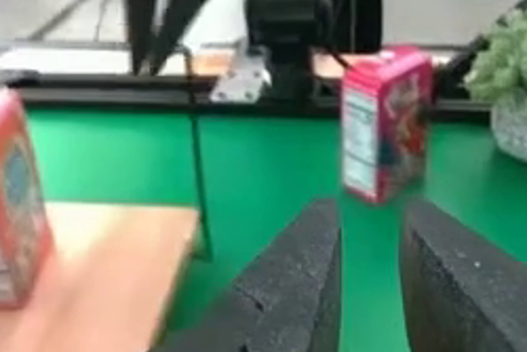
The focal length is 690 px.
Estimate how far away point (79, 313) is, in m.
0.434
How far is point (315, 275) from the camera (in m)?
0.077
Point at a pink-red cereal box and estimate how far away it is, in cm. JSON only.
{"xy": [388, 81], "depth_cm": 56.1}
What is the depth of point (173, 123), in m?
0.746
